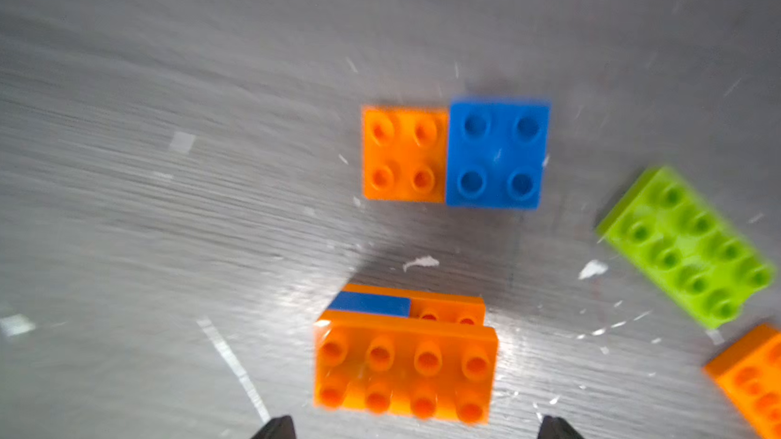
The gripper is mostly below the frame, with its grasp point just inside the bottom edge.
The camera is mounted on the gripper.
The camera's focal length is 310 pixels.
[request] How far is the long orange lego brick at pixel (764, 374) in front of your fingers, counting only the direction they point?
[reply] 35mm
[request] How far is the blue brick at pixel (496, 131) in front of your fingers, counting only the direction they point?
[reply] 40mm
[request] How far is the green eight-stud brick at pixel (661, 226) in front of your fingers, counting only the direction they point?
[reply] 50mm
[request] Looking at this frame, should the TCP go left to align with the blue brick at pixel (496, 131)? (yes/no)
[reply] no
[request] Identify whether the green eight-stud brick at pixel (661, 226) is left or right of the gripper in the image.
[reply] right
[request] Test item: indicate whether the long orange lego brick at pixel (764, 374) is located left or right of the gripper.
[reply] right
